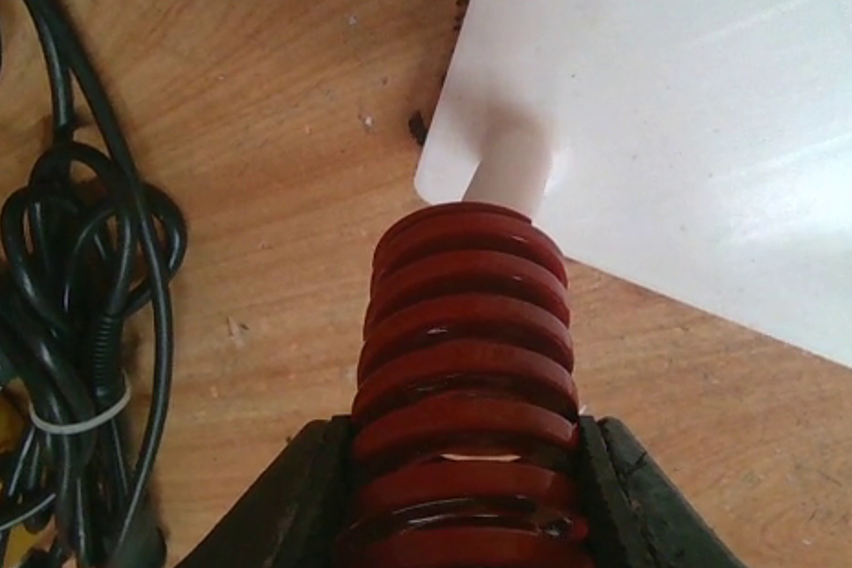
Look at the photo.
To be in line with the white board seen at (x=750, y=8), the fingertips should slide 2 in to the right.
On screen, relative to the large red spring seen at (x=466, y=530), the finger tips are higher.
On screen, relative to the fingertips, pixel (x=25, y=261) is higher.
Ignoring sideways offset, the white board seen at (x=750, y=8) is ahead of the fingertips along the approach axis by 2 in.
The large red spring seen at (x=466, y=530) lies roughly 1 in from the fingertips.
